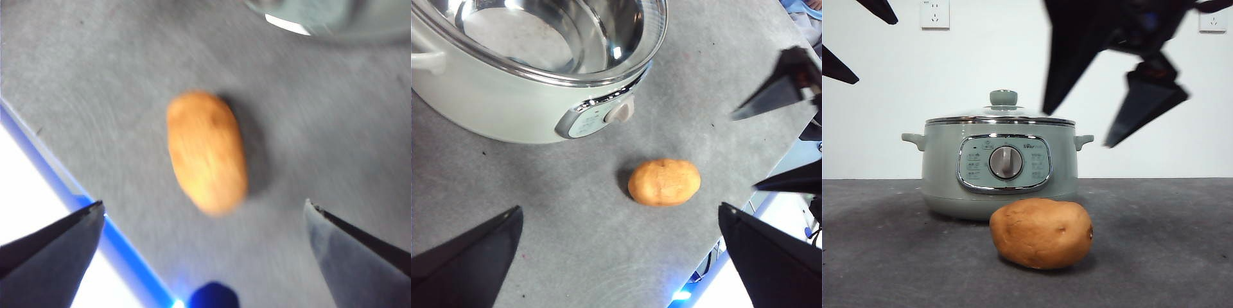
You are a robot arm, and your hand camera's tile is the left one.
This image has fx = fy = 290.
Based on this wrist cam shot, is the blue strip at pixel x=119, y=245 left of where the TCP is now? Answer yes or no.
yes

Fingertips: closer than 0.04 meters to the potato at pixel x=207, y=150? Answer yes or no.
no

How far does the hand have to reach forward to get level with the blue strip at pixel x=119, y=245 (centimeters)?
10.8 centimeters

